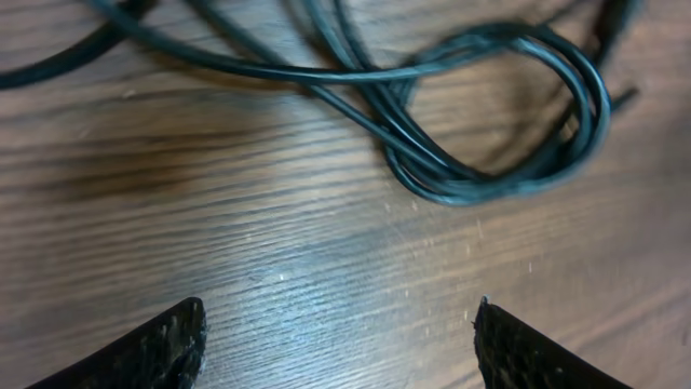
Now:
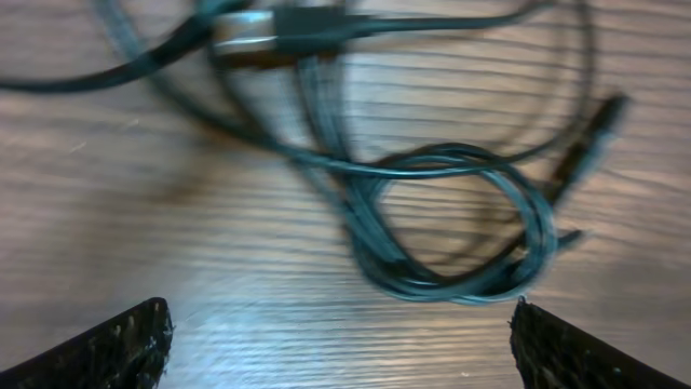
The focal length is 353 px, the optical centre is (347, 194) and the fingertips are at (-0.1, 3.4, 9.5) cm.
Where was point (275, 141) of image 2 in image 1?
[279, 67]
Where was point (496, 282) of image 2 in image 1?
[551, 164]
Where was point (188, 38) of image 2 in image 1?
out of view
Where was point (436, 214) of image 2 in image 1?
[472, 111]
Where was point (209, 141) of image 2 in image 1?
[215, 91]
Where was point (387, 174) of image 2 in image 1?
[410, 75]
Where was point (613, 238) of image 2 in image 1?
[670, 90]
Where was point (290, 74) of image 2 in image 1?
out of view
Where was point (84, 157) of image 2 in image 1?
[95, 142]
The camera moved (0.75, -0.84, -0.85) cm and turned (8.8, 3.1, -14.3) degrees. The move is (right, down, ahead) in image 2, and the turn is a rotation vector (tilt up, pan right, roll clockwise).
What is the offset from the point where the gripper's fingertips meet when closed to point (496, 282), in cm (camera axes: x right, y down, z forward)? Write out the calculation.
Same point in image 1: (551, 164)
Lens distortion: small
With the camera's turn undone = (551, 164) rotated by (-8.8, -3.1, 14.3) degrees = (523, 266)
Parallax in x = 523 - 496 = 27 px
Pixels from centre = 523 - 347 = 176 px
Depth = (focal length * move right - pixels from centre * move ahead) / parallax = (353 * 0.75 - 176 * (-0.85)) / 27 = (264.75 - (-149.6)) / 27 = 414.35 / 27 = 15.3 cm
Right of the camera = (x - centre x) * depth / focal length = (496 - 347) * 15.3 / 353 = 6.5 cm
Down from the camera = (y - centre y) * depth / focal length = (282 - 194) * 15.3 / 353 = 3.8 cm
From the fingertips = (right, down, depth) - fingertips = (6.5, 3.8, 15.3) - (-0.1, 3.4, 9.5) = (6.6, 0.4, 5.8) cm
Between the fingers? no
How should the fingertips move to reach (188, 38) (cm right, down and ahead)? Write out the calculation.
Same point in image 1: out of view, so can't triangulate
Estimated depth ~ 12.6 cm
Right of the camera = (x - centre x) * depth / focal length = (188 - 347) * 12.6 / 353 = -5.7 cm
Down from the camera = (y - centre y) * depth / focal length = (38 - 194) * 12.6 / 353 = -5.6 cm
From the fingertips = (right, down, depth) - fingertips = (-5.7, -5.6, 12.6) - (-0.1, 3.4, 9.5) = (-5.6, -9.0, 3.1) cm
Between the fingers? no
